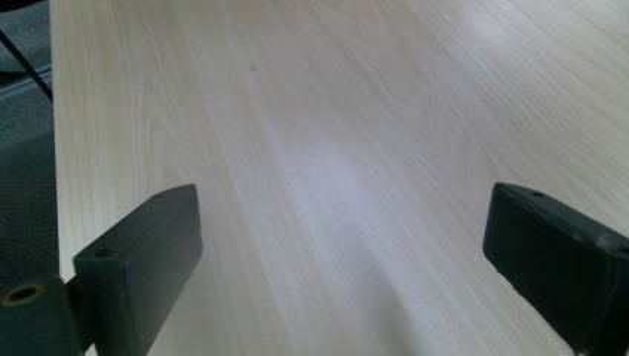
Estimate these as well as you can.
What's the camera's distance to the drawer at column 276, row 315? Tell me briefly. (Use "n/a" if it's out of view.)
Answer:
n/a
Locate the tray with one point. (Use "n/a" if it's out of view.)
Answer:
n/a
Determine whether the wooden table at column 319, row 149 is located at a distance greater than 34 centimetres from the camera. (Use "n/a" if it's out of view.)
Answer:
no
